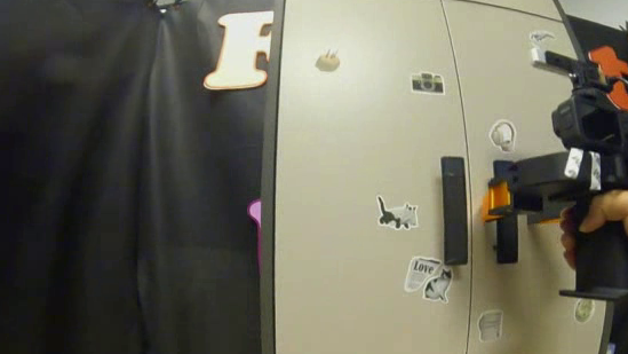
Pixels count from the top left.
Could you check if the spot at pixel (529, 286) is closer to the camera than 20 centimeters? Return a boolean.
False
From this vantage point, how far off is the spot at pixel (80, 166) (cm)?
Approx. 64.8 centimeters
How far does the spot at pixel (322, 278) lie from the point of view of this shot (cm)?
Approx. 42.3 centimeters
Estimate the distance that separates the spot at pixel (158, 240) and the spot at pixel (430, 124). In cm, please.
Approx. 73.3 centimeters
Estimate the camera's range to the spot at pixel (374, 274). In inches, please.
Approx. 16.6 inches
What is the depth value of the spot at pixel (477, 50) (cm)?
Approx. 48.3 centimeters
